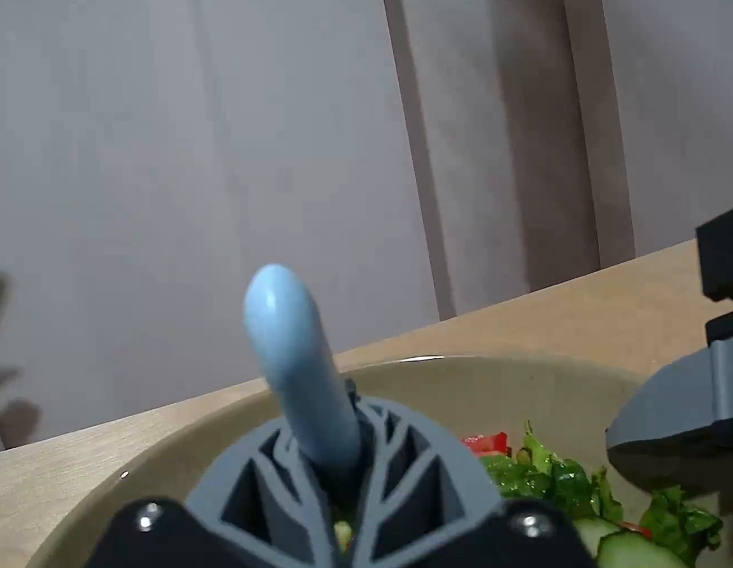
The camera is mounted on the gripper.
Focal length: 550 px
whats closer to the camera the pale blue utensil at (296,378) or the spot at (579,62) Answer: pale blue utensil at (296,378)
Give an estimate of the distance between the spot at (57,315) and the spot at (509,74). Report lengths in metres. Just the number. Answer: 1.62
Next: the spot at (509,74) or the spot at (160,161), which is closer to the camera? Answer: spot at (160,161)
